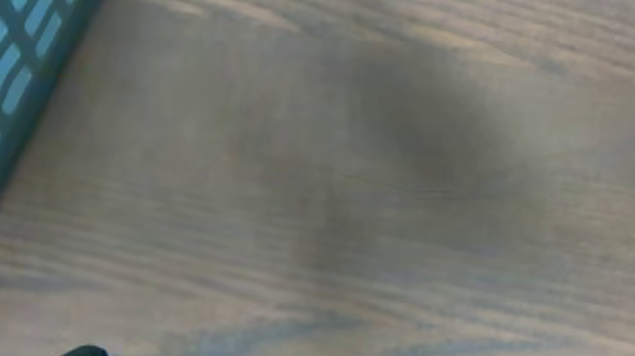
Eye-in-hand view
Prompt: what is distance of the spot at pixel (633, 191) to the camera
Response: 39.9 cm

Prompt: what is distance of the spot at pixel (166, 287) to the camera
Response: 38.1 cm

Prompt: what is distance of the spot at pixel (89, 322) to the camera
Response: 37.5 cm

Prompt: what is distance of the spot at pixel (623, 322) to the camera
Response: 37.1 cm

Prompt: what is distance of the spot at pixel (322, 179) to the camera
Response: 40.3 cm

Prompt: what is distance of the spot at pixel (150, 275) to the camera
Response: 38.4 cm

